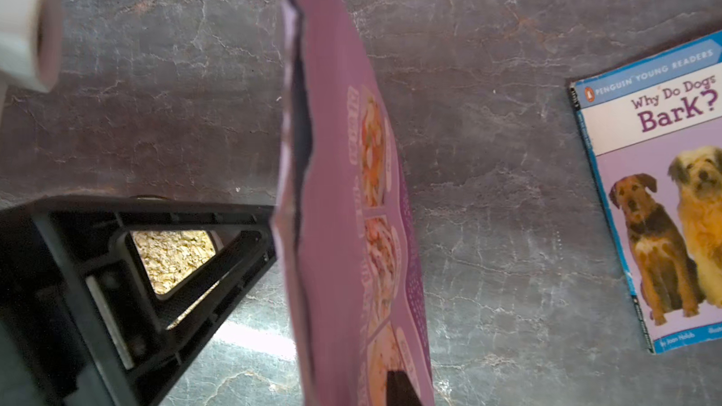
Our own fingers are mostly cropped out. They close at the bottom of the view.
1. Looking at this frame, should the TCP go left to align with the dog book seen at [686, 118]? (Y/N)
N
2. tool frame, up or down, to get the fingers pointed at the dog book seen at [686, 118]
Go up.
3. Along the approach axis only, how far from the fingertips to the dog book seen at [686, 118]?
It's 20.2 centimetres.
